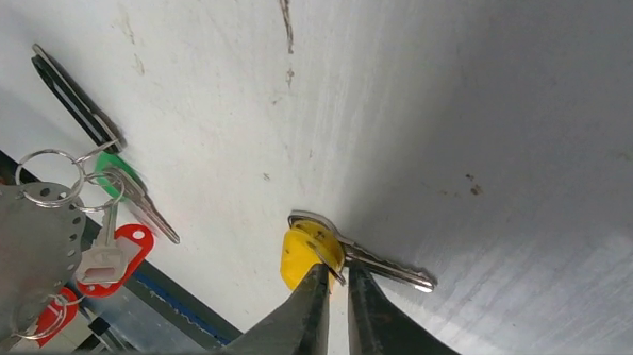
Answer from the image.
Query: Which way does the red tag at (133, 236) slide in the picture if it's pulled toward the yellow tag at (312, 247), left or right?
Result: right
Query: If you cropped inward from the left edge of this photo, which would be cut off first, the yellow tag at (312, 247) or the red tag at (133, 236)?
Result: the red tag
